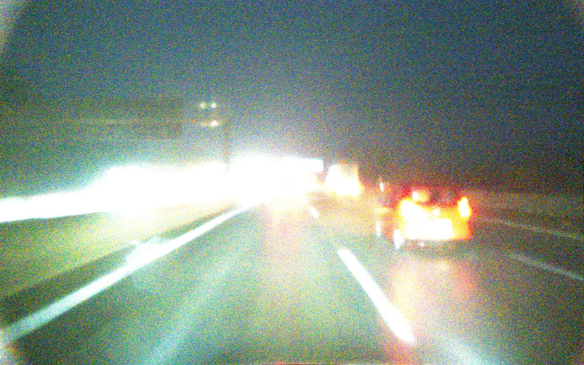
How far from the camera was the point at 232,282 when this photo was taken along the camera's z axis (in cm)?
763

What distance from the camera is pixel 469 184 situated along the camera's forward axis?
32.3 feet

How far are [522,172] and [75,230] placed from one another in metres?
30.8

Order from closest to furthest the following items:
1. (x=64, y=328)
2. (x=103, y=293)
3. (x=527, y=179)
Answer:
(x=64, y=328)
(x=103, y=293)
(x=527, y=179)

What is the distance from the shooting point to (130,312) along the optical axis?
19.0 feet

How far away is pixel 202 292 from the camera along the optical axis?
6.86 m

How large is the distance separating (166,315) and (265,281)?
7.09ft

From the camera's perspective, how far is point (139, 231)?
40.5 feet

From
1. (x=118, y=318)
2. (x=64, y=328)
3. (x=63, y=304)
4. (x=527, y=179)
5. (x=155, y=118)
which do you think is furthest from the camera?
(x=155, y=118)

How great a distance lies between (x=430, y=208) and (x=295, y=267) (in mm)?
2935

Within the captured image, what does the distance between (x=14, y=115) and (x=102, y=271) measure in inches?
1501

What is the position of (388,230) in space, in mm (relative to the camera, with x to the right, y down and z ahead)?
(2255, 1191, 12105)

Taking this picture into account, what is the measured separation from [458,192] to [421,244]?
126 cm

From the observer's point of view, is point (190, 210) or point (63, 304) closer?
point (63, 304)

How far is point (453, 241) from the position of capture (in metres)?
9.40

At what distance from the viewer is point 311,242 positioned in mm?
12285

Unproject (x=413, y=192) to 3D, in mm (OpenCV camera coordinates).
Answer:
(2440, 267, 10288)

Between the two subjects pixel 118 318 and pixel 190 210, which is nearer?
pixel 118 318

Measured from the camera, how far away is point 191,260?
9423 mm

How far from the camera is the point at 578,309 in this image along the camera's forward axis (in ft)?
20.0

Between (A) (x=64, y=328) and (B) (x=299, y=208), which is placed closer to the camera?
(A) (x=64, y=328)

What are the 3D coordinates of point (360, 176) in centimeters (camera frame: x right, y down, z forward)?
(822, -31, 6332)

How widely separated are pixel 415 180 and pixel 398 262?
1.55 meters
